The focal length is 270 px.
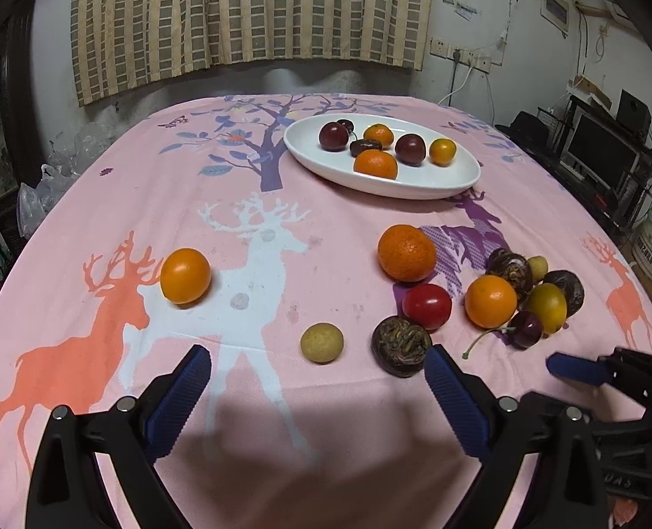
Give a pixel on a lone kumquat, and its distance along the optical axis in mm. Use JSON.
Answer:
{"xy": [185, 274], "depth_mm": 156}

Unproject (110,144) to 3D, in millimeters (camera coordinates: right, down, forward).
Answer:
(-966, -558, 836)

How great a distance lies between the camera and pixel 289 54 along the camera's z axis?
769 mm

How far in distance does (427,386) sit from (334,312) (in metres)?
0.076

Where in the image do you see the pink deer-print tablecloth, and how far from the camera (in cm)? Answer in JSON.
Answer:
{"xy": [255, 257], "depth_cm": 20.3}

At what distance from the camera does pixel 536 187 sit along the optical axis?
34.8 cm

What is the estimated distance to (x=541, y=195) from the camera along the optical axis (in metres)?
0.331

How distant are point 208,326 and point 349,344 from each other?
0.296 ft

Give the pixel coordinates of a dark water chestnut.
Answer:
(402, 346)

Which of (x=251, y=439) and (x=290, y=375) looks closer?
(x=251, y=439)

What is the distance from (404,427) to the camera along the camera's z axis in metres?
0.122

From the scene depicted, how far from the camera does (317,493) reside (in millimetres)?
95

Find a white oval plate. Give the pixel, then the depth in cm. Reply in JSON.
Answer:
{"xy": [429, 186], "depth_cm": 22.9}

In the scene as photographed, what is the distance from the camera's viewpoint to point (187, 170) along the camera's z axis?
0.295 metres

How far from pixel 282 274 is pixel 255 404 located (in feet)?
0.311

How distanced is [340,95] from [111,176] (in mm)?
563

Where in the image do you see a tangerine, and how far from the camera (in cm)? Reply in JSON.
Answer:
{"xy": [405, 252], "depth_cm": 17.5}

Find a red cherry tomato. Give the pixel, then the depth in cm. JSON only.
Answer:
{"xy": [428, 305], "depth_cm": 15.4}

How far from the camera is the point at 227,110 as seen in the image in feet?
1.541

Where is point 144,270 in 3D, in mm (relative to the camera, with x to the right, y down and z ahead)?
(-145, 4, 181)

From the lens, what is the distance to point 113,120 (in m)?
0.791

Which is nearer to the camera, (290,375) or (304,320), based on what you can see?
(290,375)

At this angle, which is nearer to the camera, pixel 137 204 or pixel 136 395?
pixel 136 395
